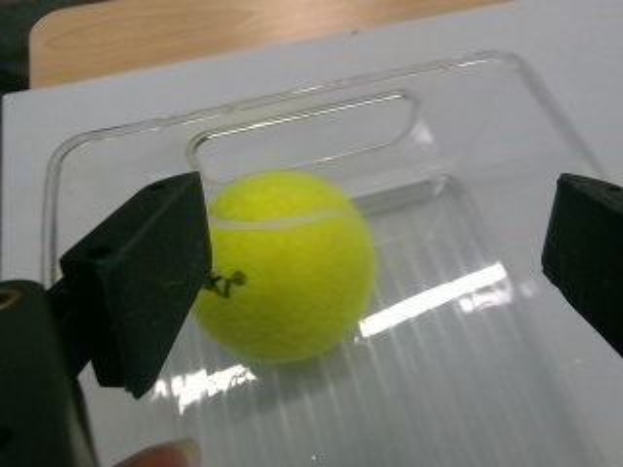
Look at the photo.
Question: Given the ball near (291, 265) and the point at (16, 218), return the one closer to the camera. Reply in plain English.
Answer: The ball near (291, 265) is nearer the lens.

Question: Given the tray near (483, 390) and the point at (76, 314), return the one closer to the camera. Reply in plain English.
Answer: The point at (76, 314) is nearer the lens.

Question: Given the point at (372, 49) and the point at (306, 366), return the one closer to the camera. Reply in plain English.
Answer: The point at (306, 366) is nearer the lens.

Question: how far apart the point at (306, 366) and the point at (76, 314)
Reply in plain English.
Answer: I'd say 112 mm.

